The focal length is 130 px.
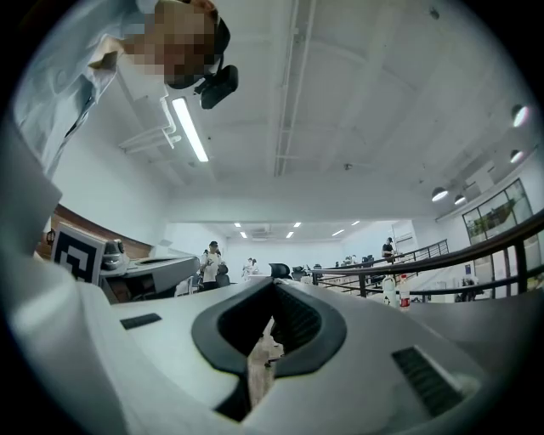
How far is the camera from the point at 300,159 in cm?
301.5

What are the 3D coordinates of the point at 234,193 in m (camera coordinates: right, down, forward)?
(-0.946, -0.528, 3.083)

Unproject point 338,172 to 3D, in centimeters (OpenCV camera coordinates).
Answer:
(190.3, -119.6, 334.5)

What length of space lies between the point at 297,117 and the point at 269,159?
3.519 ft

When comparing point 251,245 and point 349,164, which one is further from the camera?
point 251,245

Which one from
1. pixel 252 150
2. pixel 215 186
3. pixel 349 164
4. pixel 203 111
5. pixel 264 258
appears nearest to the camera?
pixel 203 111

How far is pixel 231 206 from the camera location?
296.0 cm

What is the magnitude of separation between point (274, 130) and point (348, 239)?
17.538 feet

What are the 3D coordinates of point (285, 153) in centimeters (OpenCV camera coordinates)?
(28.4, -135.7, 267.4)

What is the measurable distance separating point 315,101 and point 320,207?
2275mm

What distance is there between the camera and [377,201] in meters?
3.11

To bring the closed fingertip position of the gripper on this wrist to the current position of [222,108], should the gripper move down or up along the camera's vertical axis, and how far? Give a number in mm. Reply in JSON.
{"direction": "up", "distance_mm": 1861}

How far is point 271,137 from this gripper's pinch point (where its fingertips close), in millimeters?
2658

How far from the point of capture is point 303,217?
296.3cm

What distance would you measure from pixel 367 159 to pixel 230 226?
517.1cm

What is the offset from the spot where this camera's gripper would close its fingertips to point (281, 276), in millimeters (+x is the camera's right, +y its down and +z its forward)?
(119, 683, 1323)

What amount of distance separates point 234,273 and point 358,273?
4668 millimetres

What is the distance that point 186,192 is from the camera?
3038 mm

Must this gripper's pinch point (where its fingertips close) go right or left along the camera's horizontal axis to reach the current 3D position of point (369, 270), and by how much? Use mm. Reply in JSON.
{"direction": "right", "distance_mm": 987}

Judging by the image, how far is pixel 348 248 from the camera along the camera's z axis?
5.12 metres

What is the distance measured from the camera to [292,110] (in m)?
1.81

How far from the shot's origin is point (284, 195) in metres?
3.11

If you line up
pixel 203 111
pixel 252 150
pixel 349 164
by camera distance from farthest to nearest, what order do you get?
1. pixel 252 150
2. pixel 349 164
3. pixel 203 111

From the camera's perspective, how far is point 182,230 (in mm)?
3309

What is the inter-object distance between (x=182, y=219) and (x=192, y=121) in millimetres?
2294

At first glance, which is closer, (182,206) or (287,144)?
(287,144)

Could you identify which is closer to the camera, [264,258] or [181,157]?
[181,157]
